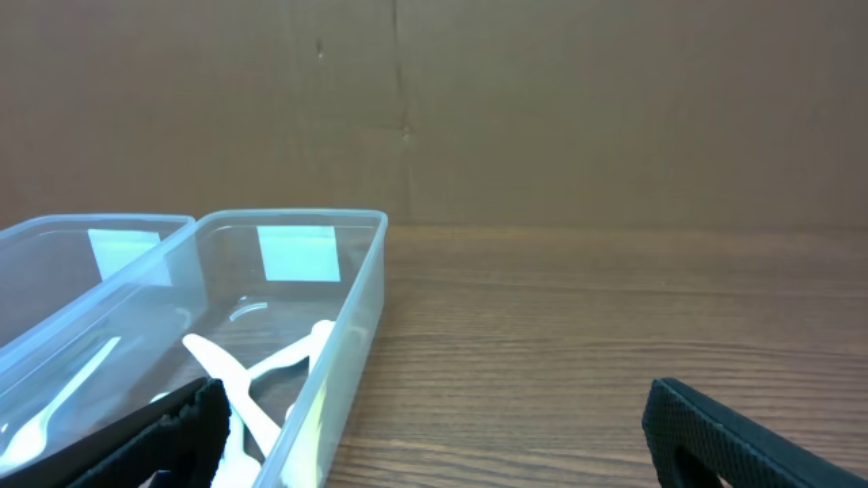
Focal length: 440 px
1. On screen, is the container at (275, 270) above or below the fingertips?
above
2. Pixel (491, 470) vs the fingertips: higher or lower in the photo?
lower
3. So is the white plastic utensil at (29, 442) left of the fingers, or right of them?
left
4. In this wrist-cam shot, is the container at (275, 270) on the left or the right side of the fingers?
left
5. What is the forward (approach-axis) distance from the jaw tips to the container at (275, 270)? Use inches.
13.3
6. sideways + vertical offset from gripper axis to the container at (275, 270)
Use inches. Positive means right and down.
(-6.5, 5.9)
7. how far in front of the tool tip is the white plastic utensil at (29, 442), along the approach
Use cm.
14.7
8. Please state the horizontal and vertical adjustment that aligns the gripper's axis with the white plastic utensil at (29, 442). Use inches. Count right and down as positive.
(-11.1, 7.3)
